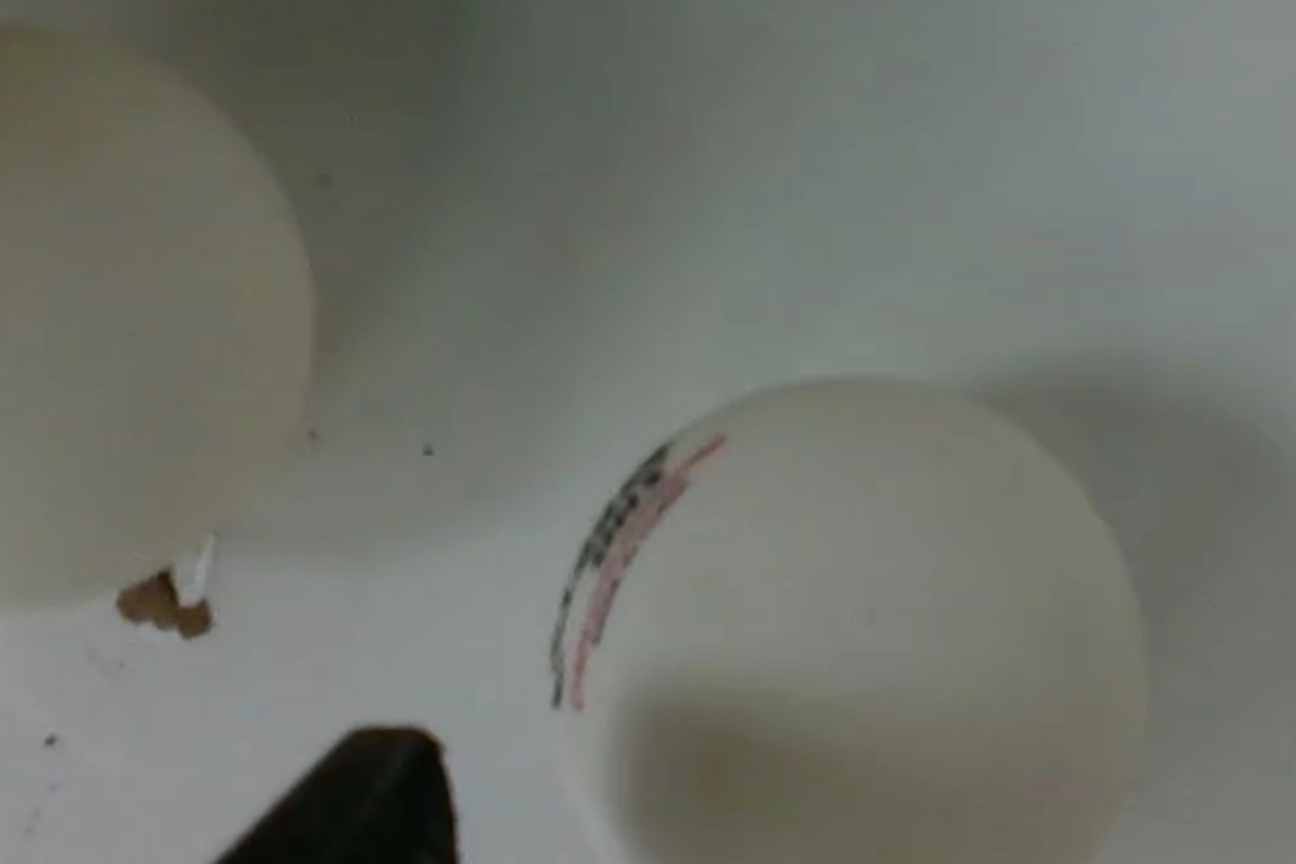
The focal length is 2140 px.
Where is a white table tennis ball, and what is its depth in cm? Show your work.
Location: (848, 655)
Opposite edges: (568, 759), (1135, 606)
Size in pixels = √((1135 - 568)² + (759 - 606)²) = 587 px
Actual size ≈ 3.7 cm
Distance from the camera = focal length × actual size / size in pixels = 2140 × 3.7 / 587 = 13.5 cm
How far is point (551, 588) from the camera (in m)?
0.166
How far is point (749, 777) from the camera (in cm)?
12.9
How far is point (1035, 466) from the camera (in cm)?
13.8
